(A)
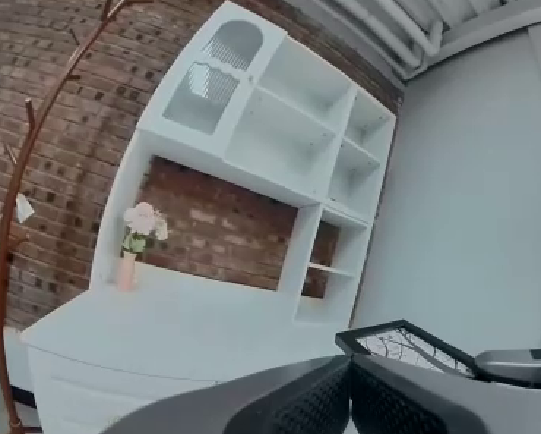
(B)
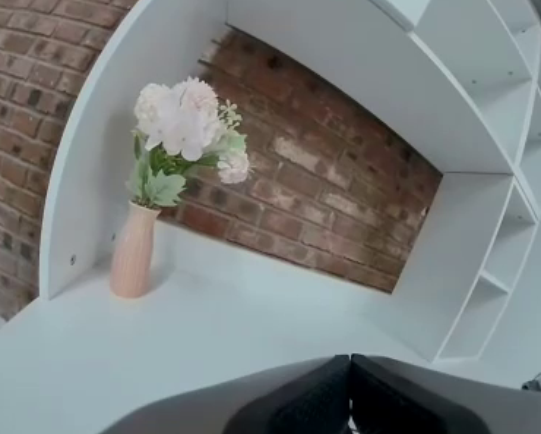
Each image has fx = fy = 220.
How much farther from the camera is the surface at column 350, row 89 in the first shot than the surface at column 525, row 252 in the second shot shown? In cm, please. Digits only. 64.5
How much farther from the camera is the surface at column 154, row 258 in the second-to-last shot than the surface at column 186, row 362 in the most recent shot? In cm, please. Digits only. 77.3
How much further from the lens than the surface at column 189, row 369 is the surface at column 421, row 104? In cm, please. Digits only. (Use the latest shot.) 12.7
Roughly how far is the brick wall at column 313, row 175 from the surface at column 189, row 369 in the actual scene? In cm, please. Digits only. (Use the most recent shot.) 50.3
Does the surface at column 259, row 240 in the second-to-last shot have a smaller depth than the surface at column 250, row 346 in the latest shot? no
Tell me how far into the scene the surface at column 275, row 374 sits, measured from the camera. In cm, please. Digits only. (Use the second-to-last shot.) 8.4
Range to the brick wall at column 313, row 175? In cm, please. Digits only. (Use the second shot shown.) 58.7
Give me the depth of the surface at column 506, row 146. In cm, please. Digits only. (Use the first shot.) 67.6
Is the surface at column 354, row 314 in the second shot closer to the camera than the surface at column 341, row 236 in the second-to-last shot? yes
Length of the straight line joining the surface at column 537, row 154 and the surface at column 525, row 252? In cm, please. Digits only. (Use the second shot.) 38.8
